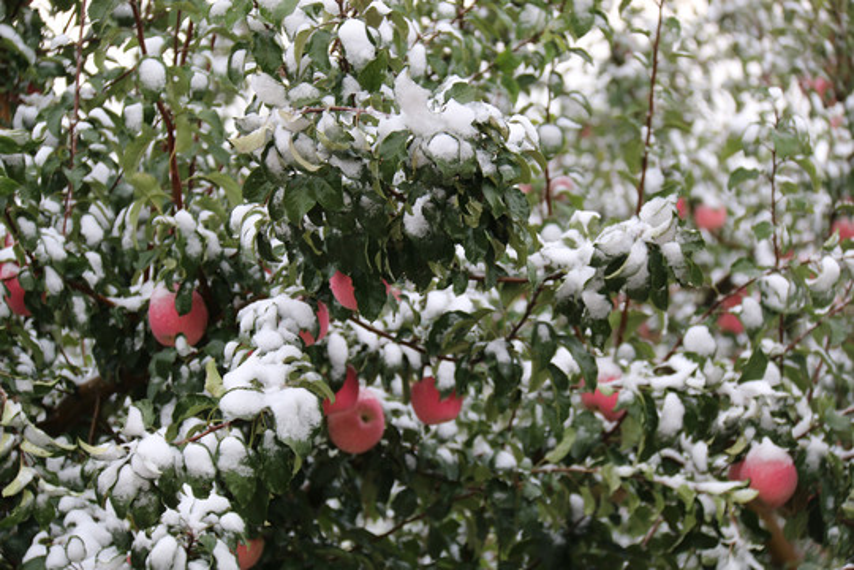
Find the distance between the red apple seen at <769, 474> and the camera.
71.6 in

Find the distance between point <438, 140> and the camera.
52.4 in

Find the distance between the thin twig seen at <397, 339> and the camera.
71.8 in

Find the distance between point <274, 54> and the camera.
59.7 in

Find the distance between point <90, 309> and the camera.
72.9 in

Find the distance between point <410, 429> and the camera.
79.8 in

